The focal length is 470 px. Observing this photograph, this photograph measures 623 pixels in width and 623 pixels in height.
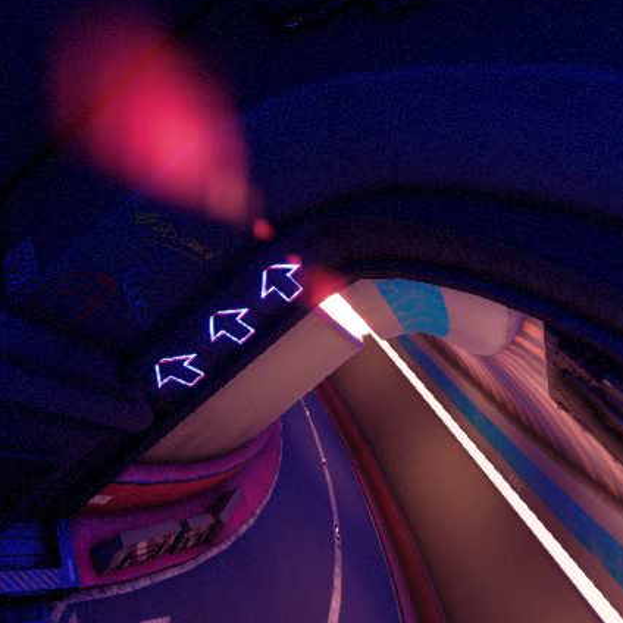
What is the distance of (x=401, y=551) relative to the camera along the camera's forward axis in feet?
109

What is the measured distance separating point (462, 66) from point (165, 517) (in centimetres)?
1454

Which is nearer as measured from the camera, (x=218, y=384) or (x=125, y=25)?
(x=125, y=25)

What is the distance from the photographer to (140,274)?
762 cm

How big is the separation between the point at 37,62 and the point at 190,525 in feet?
40.4

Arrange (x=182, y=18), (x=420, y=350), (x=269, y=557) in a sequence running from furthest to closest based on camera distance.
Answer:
(x=420, y=350)
(x=269, y=557)
(x=182, y=18)

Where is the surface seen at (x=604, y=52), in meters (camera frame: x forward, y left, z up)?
(4.29, -2.73, 2.44)

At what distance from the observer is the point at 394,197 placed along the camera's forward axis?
25.4 feet

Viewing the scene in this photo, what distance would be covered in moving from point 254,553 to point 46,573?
31.6 feet

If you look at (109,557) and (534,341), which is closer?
(109,557)

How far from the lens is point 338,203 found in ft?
26.8

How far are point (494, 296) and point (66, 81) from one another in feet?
28.0

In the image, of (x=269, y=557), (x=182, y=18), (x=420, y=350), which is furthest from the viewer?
(x=420, y=350)

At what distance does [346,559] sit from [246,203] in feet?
74.4

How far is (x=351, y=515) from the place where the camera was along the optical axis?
31156 millimetres

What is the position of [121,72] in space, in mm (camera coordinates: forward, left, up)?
(7874, 3488, 4377)

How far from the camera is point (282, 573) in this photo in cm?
1907

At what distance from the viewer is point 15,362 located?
22.8ft

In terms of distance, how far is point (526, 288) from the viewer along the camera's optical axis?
8.43 metres

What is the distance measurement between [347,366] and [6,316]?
44.5 meters

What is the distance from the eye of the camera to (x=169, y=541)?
13458mm

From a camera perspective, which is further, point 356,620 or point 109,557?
point 356,620

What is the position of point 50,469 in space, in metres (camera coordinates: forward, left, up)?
(8.27, 4.52, -2.66)
